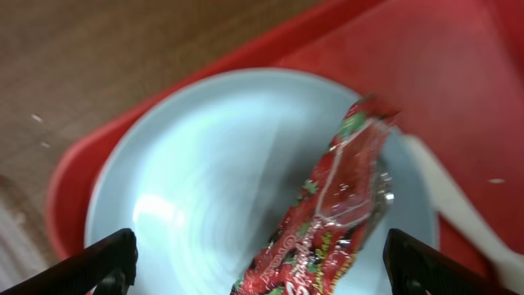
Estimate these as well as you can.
> Is the white plastic spoon positioned less than 5 centimetres from the arm's fingertips?
No
